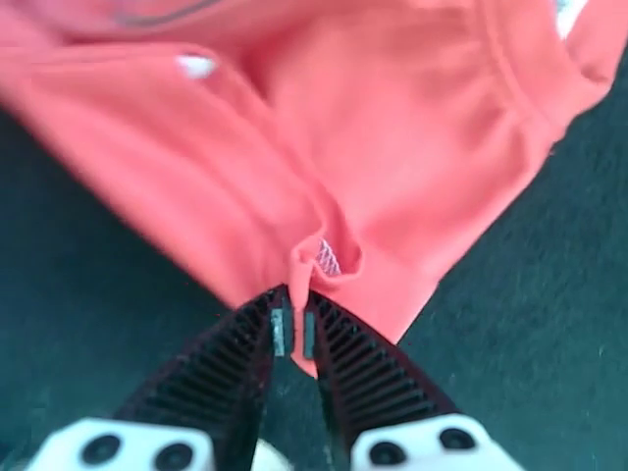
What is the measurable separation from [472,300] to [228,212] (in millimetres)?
96

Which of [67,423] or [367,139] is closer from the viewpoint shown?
[367,139]

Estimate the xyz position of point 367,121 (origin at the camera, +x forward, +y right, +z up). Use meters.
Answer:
(0.132, 0.017, 0.032)

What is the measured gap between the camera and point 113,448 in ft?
0.234

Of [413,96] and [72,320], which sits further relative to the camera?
[72,320]

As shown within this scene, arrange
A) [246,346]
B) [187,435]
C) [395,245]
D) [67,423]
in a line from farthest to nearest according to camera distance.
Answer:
[67,423]
[395,245]
[246,346]
[187,435]

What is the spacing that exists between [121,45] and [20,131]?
5.3 cm

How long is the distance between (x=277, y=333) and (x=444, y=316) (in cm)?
8.0

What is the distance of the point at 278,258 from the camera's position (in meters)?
0.142

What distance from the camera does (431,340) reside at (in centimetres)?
17.6

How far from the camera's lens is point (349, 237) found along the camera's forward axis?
13.9 centimetres

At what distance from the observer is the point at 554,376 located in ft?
0.591

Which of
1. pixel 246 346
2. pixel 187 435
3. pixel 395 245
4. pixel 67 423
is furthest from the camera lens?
pixel 67 423

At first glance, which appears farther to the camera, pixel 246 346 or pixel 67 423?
pixel 67 423

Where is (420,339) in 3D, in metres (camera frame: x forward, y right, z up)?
(0.176, 0.044, -0.043)

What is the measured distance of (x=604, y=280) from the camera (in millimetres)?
160

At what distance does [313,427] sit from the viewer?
19.8cm

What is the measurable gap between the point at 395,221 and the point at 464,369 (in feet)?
0.262

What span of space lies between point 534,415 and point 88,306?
18.9cm

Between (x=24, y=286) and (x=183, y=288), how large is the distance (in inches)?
2.44

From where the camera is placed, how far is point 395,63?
0.413ft

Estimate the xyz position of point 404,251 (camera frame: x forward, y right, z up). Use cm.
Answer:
(14.3, 3.1, -0.7)

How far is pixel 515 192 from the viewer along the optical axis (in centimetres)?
13.8
